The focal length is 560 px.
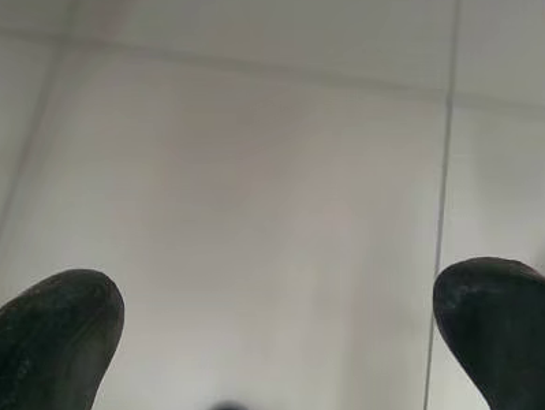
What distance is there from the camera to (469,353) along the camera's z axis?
94 mm

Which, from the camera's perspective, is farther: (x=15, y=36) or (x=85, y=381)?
(x=15, y=36)

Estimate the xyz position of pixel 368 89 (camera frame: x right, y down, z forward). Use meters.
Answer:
(0.139, -0.170, 0.840)

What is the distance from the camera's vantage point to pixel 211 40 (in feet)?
2.868

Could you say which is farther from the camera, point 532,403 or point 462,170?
point 462,170

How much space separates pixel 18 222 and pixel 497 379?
2.493ft

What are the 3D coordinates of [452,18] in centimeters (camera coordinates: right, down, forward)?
(27.1, -28.2, 87.6)

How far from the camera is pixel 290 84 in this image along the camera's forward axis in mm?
852

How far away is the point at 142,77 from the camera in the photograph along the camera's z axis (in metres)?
0.851

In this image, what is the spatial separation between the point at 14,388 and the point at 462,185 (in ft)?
2.466

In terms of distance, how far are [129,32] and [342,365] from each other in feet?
1.957

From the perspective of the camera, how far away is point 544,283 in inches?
3.28

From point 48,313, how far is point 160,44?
84.9 cm

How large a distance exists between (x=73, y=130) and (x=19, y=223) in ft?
0.534

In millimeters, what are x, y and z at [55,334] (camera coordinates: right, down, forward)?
(-30, 18, 74)

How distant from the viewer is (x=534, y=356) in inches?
3.02

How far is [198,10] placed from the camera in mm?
890

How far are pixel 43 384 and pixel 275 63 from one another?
0.834 meters

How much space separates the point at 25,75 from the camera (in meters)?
0.847

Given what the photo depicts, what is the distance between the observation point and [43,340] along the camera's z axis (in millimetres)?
70

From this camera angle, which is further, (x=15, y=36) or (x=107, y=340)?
(x=15, y=36)
